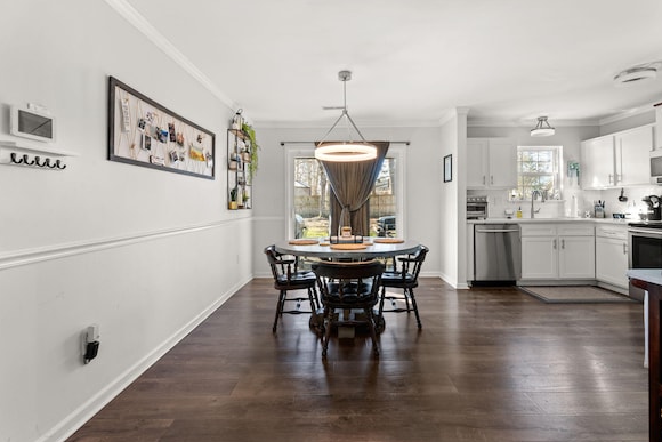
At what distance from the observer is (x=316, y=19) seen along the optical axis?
8.59 feet

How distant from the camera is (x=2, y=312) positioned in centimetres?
154

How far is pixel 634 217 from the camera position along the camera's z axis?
4967 mm

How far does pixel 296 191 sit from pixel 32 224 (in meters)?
4.36

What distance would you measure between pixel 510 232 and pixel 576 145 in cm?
198

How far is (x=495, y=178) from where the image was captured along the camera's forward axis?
17.7ft

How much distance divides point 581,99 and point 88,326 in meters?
5.58

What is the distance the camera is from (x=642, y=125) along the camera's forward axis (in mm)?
4947

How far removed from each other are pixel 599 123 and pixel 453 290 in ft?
11.8

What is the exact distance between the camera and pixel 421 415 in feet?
6.53

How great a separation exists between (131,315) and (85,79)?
1475 millimetres

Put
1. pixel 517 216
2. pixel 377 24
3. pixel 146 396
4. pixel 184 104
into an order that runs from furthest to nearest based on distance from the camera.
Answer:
pixel 517 216, pixel 184 104, pixel 377 24, pixel 146 396

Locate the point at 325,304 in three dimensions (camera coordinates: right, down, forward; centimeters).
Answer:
(-4, 68, 293)

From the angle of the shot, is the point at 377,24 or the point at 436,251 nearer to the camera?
the point at 377,24

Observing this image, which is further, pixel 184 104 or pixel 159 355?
pixel 184 104

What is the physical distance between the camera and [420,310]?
4035 mm

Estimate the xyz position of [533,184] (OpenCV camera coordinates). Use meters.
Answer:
(3.25, -0.58, 5.74)

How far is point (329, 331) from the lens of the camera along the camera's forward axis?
285 centimetres

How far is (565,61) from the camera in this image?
3358 millimetres

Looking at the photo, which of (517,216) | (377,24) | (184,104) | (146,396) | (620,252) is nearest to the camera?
(146,396)

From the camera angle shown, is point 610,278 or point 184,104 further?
point 610,278

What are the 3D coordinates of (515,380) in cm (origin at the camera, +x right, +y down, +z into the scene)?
(122, 106, 237)

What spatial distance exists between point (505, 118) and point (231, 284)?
4.62 metres
